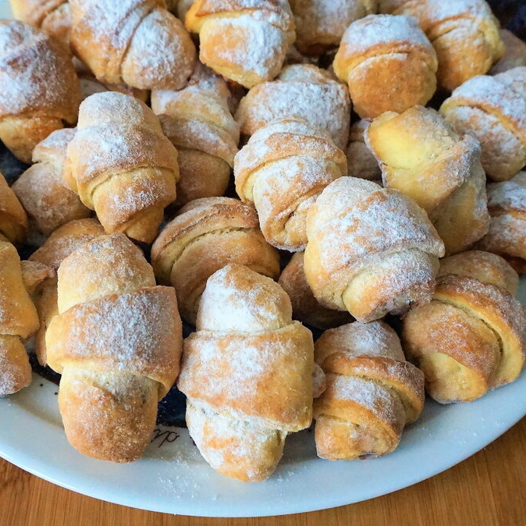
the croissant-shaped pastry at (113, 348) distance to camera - 276 mm
